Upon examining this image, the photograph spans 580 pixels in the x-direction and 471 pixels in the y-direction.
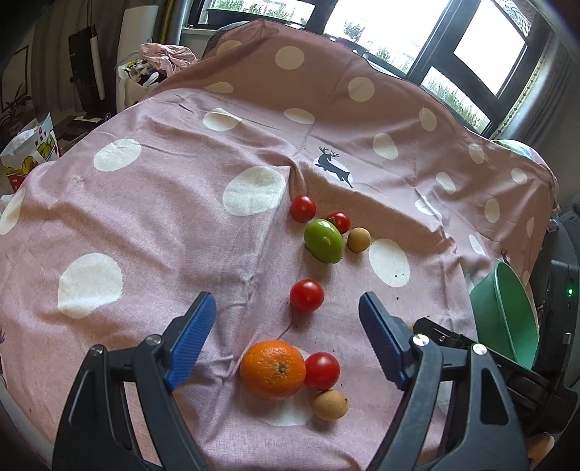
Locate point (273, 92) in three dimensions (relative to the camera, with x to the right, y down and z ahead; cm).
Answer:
(-4.0, -32.8, 42.6)

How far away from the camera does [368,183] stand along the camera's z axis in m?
0.342

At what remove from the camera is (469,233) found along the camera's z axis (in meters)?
0.400

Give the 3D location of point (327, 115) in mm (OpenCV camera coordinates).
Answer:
(82, -270, 439)

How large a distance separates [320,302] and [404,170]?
0.373 meters

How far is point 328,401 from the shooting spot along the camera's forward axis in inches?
4.65

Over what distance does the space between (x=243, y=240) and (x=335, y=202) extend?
0.434ft

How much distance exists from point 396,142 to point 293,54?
32.0 cm

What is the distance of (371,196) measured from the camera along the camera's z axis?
0.868 feet

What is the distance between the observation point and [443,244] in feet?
0.905

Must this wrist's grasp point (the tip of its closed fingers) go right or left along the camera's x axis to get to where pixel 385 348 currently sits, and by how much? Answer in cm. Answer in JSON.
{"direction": "right", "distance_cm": 3.9}

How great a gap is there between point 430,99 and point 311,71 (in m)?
0.336

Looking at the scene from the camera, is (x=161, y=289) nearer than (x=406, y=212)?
Yes

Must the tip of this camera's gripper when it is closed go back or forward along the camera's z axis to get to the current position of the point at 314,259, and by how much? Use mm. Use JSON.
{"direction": "forward", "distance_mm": 88}

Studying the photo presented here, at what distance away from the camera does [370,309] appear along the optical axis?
0.324ft

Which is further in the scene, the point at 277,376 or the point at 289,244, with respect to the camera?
the point at 289,244

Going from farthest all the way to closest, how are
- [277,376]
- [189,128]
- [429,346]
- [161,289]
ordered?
[189,128] > [161,289] > [277,376] > [429,346]

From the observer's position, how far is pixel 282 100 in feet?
1.409

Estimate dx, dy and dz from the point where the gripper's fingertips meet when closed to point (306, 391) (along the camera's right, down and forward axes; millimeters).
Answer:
(12, 80, 5)

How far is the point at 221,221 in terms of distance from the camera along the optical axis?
19.4 cm

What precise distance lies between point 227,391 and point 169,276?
3.92 inches

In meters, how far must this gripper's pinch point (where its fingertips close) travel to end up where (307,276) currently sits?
0.075

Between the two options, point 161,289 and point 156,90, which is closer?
point 161,289

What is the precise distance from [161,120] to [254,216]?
242 millimetres

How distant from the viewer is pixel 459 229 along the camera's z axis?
1.261ft

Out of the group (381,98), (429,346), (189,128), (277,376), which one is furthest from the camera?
(381,98)

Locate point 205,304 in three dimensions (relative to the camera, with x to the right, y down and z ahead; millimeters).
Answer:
(-43, 34, 102)
